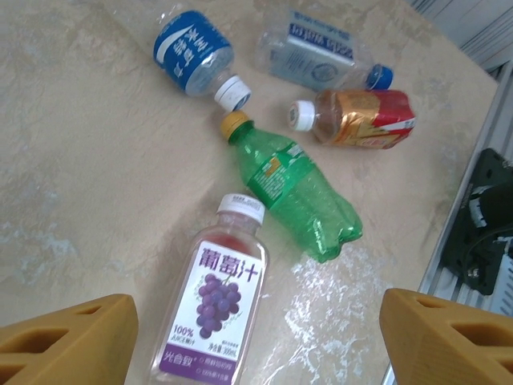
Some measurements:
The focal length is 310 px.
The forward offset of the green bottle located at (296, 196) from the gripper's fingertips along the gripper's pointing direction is 0.165 m.
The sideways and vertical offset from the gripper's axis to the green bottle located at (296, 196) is 0.035 m to the right and 0.048 m down.
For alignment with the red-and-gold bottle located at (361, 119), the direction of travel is right.
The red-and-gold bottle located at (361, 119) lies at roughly 0.311 m from the camera.
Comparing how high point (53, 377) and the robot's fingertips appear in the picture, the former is lower.
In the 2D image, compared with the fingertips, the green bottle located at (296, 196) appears higher.
